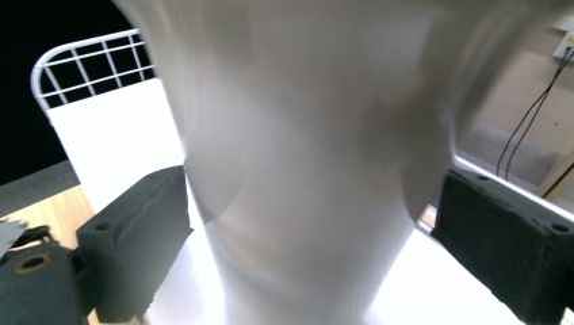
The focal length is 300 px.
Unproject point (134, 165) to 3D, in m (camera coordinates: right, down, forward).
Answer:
(-0.112, 0.003, 0.216)

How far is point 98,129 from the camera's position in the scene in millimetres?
248

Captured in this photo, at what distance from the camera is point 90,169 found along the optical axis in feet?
0.691

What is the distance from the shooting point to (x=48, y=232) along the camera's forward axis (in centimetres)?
34.6

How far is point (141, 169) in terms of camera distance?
21.2cm

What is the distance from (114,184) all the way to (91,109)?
116 mm

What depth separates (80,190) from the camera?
0.461m

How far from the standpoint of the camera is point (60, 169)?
1322mm

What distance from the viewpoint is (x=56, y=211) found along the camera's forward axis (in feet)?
1.405

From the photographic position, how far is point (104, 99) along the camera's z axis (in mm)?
285

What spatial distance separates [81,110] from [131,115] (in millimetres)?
50

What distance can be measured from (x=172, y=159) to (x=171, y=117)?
0.191 ft

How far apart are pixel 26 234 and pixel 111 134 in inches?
7.54

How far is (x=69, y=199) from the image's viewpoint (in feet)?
1.465

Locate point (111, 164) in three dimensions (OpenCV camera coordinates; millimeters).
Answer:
(-129, 2, 216)

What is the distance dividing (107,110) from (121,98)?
0.023 meters

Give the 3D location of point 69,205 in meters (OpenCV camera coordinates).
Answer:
(-0.325, 0.064, 0.438)
